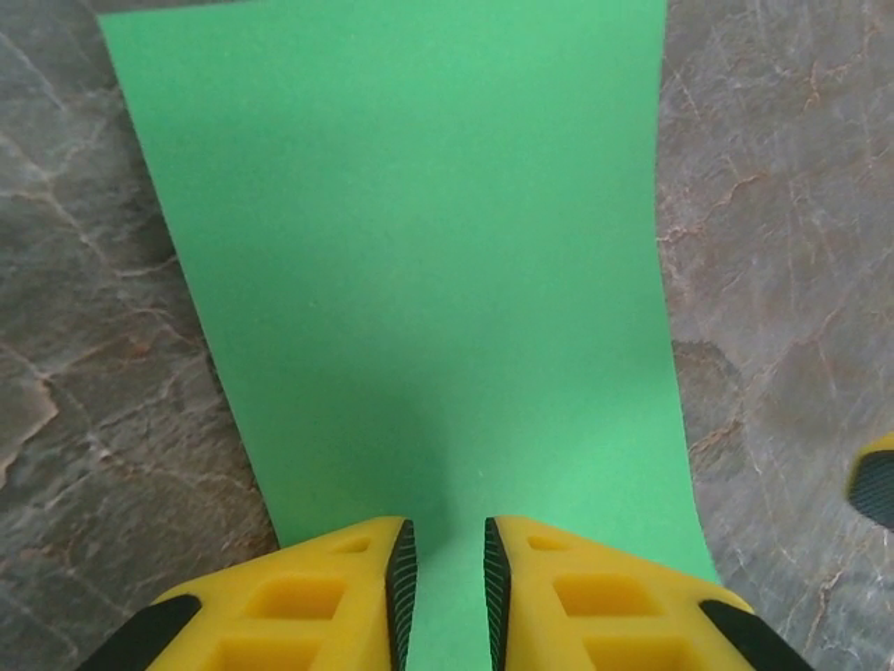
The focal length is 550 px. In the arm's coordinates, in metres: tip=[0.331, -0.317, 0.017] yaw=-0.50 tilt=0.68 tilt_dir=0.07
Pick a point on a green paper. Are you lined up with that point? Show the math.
Green paper: at (419, 252)
Going straight down, the gripper lands at: (436, 533)
Offset right in the picture ≈ -0.003 m
Offset up in the picture ≈ 0.049 m
Picture right, in the arm's axes = (cos(yaw), sin(yaw)) = (cos(-0.50), sin(-0.50)) = (0.878, -0.479)
Picture up, in the arm's axes = (-sin(yaw), cos(yaw)) = (0.479, 0.878)
Move = offset right · picture right + offset up · picture up = -0.003 · (0.878, -0.479) + 0.049 · (0.479, 0.878) = (0.021, 0.044) m
Goal = tip + move = (0.331, -0.317) + (0.021, 0.044) = (0.352, -0.273) m
Length of the move = √(0.021² + 0.044²) = 0.049 m
Lined up (within 0.02 m)? 0.049 ≥ 0.02, so no
